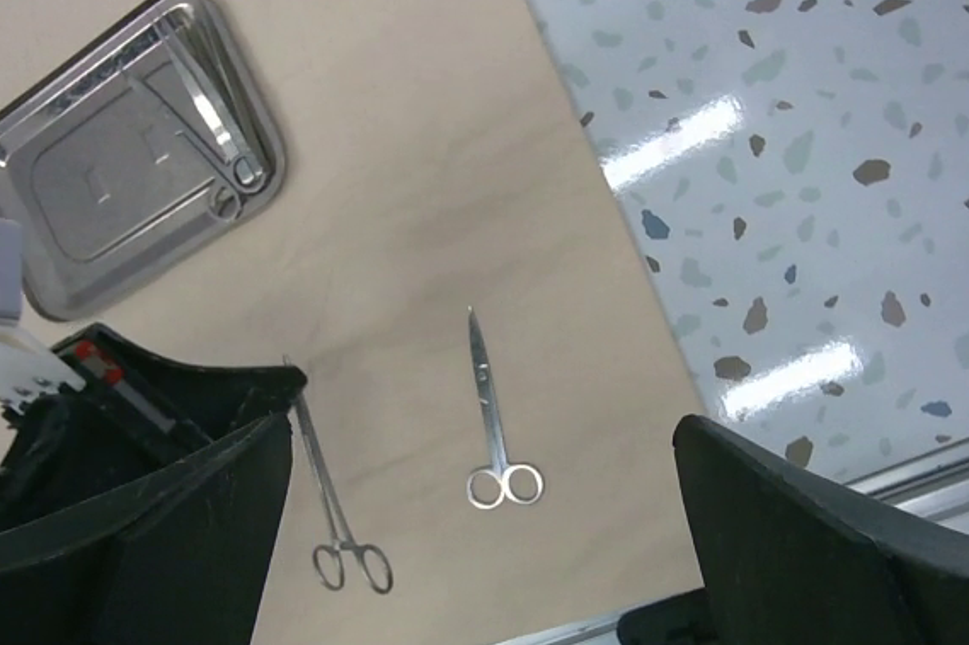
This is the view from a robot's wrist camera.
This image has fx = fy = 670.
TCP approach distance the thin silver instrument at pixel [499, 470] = 14 centimetres
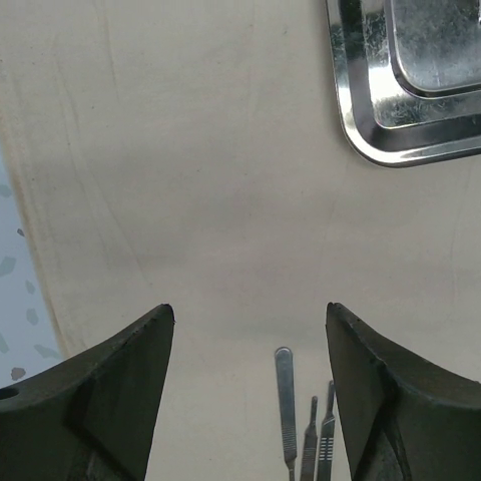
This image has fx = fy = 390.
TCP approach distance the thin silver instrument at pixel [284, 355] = 4 centimetres
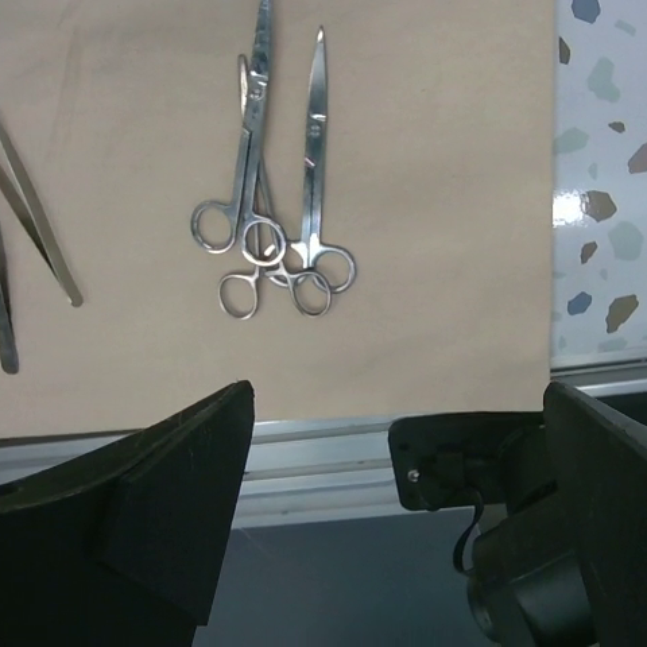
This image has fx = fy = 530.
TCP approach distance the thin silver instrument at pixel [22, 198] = 16 centimetres
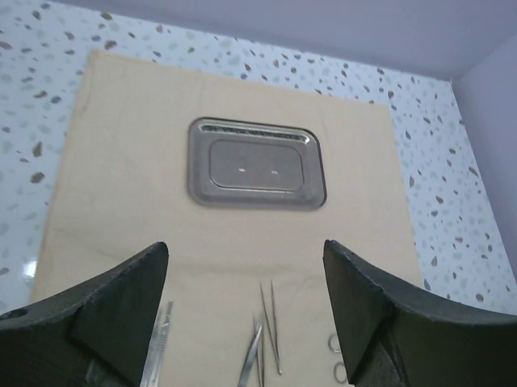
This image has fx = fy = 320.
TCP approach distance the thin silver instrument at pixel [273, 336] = 7 centimetres
